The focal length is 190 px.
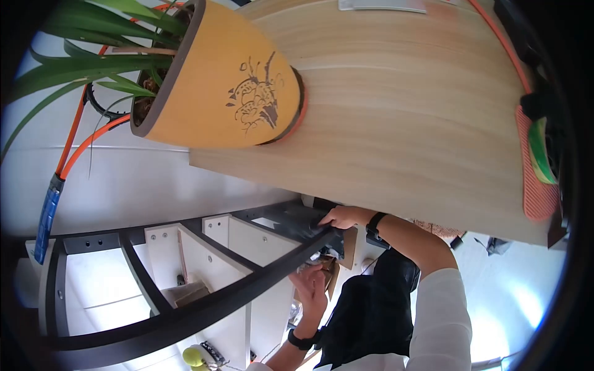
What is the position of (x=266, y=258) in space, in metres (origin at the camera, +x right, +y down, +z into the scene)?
(-0.045, 0.187, 0.452)

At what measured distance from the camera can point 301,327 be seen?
325 mm

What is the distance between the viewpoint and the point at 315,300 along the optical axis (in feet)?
1.118

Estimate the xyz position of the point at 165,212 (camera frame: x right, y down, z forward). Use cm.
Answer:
(-28.0, 6.7, 37.8)

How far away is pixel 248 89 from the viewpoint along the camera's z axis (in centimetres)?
13.8

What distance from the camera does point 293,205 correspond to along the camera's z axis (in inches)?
35.19

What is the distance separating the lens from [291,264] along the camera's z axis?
1.196 ft

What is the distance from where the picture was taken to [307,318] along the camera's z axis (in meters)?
0.330

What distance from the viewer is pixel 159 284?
343 mm

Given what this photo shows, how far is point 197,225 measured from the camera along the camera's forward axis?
46.7 centimetres

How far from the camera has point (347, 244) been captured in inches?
28.11
